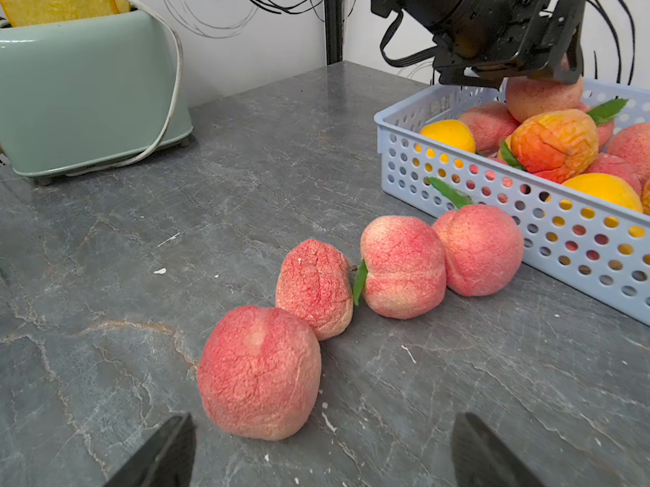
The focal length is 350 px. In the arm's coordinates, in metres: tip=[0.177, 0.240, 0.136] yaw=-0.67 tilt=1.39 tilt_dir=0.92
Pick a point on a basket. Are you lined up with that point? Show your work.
Basket: at (646, 271)
Where the gripper would land if lowered vertically: below the image
Gap right in the image ≈ 0.217 m
Gap up in the image ≈ 0.135 m
Image right, in the arm's axes = (cos(yaw), sin(yaw)) = (cos(-0.67), sin(-0.67)) = (0.784, -0.621)
Image up, in the arm's axes = (-sin(yaw), cos(yaw)) = (0.621, 0.784)
Move = gap right × image right + gap up × image up = 0.217 × (0.784, -0.621) + 0.135 × (0.621, 0.784) = (0.254, -0.029) m
New position = tip + move = (0.177, 0.240) + (0.254, -0.029) = (0.431, 0.211) m
Distance to move = √(0.254² + (-0.029)²) = 0.256 m
Lined up (within 0.02 m)? 0.256 ≥ 0.02, so no
